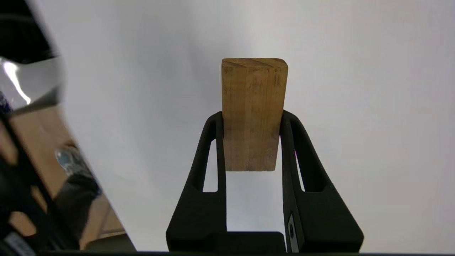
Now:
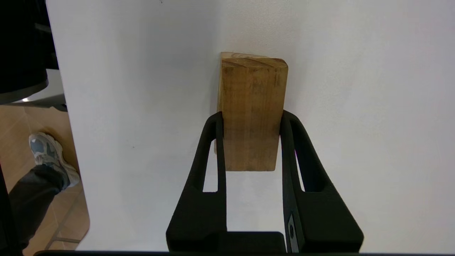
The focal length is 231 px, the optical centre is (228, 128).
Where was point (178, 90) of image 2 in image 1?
out of view
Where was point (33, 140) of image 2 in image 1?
[59, 153]
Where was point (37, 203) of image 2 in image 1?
[77, 206]
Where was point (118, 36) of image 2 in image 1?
out of view
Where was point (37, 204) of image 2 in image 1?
[77, 207]
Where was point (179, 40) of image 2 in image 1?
out of view
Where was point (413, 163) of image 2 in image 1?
out of view
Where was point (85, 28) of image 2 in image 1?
out of view
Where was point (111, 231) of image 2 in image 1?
[124, 117]
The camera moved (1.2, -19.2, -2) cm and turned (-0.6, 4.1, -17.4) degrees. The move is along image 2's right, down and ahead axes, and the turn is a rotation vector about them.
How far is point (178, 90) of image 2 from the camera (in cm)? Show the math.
Same point in image 1: out of view, so can't triangulate
Depth by eye: about 22.4 cm
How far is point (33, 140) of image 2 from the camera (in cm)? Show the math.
Same point in image 1: (59, 153)
Lens distortion: small
With the camera's turn undone = (59, 153) rotated by (0.6, -4.1, 17.4) degrees = (33, 95)
Disparity in y = 95 - 140 = -45 px
Pixels from centre = 95 - 128 = -33 px
Depth = (focal length * move down - pixels from centre * move ahead) / disparity = (231 * (-19.2) - (-33) * (-2)) / (-45) = (-4435.2 - 66) / (-45) = -4501.2 / (-45) = 100.0 cm
